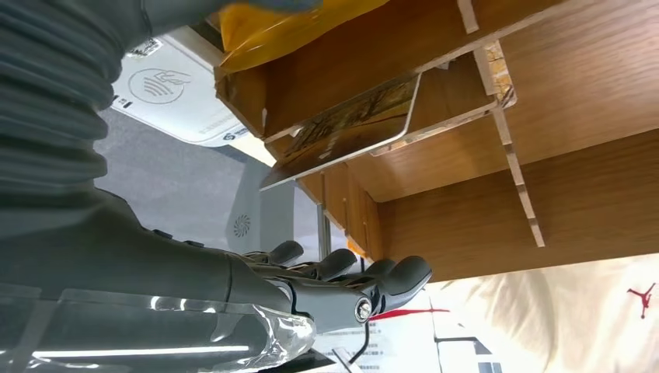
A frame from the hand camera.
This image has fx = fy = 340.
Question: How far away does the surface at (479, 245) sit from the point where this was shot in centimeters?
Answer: 20.5

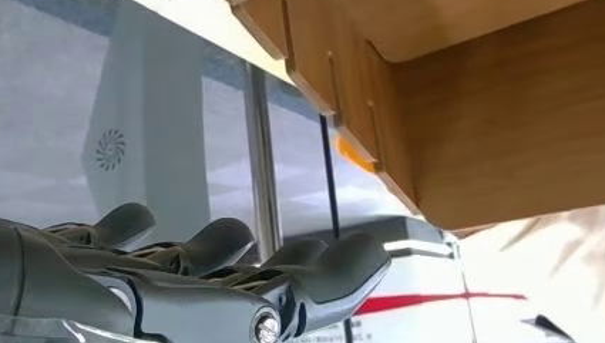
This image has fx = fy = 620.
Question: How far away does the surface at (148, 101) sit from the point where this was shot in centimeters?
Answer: 126.5

